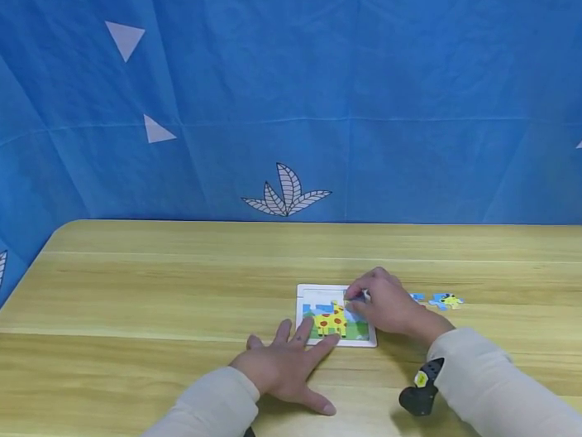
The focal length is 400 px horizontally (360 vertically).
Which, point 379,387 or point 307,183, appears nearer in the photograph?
point 379,387

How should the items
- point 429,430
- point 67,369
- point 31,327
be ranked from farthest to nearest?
point 31,327, point 67,369, point 429,430

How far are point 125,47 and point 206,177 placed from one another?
240 millimetres

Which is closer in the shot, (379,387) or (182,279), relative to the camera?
(379,387)

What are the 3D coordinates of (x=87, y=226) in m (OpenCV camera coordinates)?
(-0.385, 0.016, 0.742)

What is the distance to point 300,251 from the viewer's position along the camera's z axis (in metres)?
0.672

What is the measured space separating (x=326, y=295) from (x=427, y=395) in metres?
0.213

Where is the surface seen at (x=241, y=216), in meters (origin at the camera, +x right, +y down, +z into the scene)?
(-0.091, -0.005, 0.731)

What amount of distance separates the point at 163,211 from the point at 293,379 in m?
0.449

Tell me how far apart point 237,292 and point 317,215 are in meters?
0.220

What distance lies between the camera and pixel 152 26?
499 millimetres

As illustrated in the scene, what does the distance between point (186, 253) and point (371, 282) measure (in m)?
0.314

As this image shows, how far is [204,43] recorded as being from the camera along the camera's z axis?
508 millimetres

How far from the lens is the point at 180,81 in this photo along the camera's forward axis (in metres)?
0.549

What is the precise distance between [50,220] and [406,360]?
0.650m

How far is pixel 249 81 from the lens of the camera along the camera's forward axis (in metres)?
0.547

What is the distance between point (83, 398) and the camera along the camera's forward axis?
1.589ft

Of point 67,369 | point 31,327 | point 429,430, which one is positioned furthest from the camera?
point 31,327

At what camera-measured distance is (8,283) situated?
61.9 centimetres

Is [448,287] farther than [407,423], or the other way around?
[448,287]

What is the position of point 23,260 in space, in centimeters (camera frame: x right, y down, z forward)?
(-44.7, 7.8, 64.9)

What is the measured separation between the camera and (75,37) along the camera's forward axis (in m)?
0.517

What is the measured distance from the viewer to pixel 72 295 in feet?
2.018
